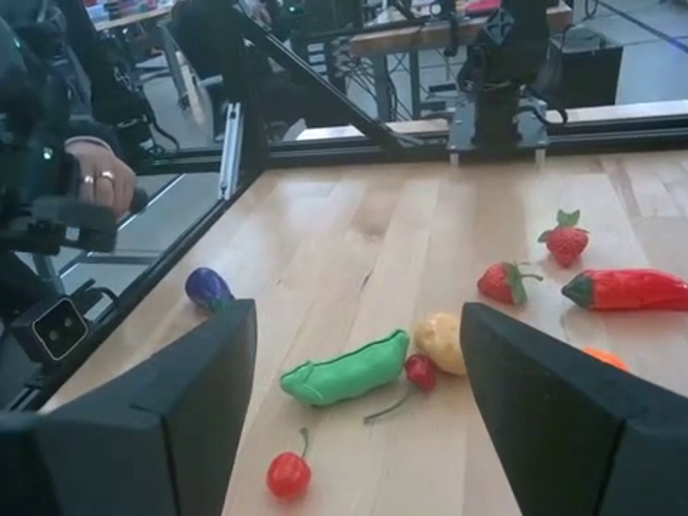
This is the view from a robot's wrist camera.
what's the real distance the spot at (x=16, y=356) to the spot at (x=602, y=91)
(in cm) 264.2
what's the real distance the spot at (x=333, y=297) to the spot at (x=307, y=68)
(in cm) 37.8
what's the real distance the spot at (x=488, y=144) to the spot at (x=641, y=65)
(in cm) 364.2
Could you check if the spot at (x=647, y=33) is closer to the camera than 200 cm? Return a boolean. False
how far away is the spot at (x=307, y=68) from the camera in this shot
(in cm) 65.2
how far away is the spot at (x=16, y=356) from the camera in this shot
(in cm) 40.6
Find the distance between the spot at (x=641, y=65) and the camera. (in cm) 344.5
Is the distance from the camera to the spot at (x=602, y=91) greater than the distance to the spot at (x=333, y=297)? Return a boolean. True
